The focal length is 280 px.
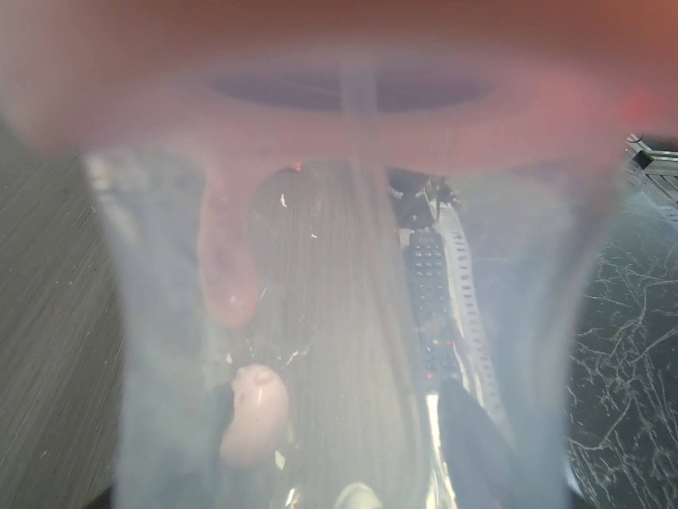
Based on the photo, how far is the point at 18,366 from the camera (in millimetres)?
259

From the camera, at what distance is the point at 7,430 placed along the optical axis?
23.2 centimetres

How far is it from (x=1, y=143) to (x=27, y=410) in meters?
0.446

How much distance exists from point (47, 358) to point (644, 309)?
66.2 centimetres

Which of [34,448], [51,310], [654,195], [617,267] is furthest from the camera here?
[654,195]

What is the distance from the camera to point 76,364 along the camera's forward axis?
265 mm

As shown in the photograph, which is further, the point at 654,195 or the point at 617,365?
the point at 654,195

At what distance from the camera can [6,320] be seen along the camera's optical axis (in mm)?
281

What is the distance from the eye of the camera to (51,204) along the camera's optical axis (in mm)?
374

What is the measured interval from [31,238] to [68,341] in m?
0.162

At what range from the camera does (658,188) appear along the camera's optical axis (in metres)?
0.528

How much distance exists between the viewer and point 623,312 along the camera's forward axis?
0.357 metres

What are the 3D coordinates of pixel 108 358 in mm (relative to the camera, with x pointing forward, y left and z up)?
(271, 222, -93)

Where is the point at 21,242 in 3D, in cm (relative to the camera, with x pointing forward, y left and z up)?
(33.5, 38.6, 1.4)

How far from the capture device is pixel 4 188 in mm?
383

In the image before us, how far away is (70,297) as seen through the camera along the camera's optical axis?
0.302m

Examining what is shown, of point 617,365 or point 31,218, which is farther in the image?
point 31,218

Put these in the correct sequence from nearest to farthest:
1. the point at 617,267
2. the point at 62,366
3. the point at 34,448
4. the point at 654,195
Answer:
the point at 34,448 → the point at 62,366 → the point at 617,267 → the point at 654,195

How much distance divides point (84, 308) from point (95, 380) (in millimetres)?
81

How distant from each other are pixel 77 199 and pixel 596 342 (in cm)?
67.7

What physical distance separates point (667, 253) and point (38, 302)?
0.810m

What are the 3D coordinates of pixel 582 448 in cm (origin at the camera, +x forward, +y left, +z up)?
(26.5, -21.7, -16.1)

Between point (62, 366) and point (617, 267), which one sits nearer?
point (62, 366)
